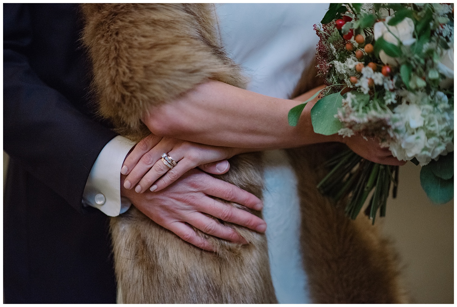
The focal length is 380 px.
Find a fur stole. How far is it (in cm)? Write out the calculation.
Pixel: (155, 252)
Opposite edges: (91, 3), (315, 300)
Span in the image = √((315 − 91)² + (300 − 3)²) = 372 px
Real span ≈ 50.2 cm
Depth = focal length × real span / span in the image = 380 × 50.2 / 372 = 51.3 cm
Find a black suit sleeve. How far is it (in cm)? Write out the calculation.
Pixel: (45, 118)
Opposite edges: (5, 5), (82, 210)
Span in the image = √((82 − 5)² + (210 − 5)²) = 219 px
Real span ≈ 29.0 cm
Depth = focal length × real span / span in the image = 380 × 29.0 / 219 = 50.3 cm
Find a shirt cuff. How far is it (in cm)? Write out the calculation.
Pixel: (108, 179)
Opposite edges: (102, 211), (116, 136)
Span in the image = √((116 − 102)² + (211 − 136)²) = 76 px
Real span ≈ 10.3 cm
Depth = focal length × real span / span in the image = 380 × 10.3 / 76 = 51.5 cm
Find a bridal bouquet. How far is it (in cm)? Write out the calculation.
Pixel: (385, 96)
Opposite edges: (384, 215), (387, 5)
Span in the image = √((387 − 384)² + (215 − 5)²) = 210 px
Real span ≈ 23.1 cm
Depth = focal length × real span / span in the image = 380 × 23.1 / 210 = 41.8 cm
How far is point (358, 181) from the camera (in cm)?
63.1
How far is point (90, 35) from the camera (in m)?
0.49
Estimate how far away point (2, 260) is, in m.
0.53
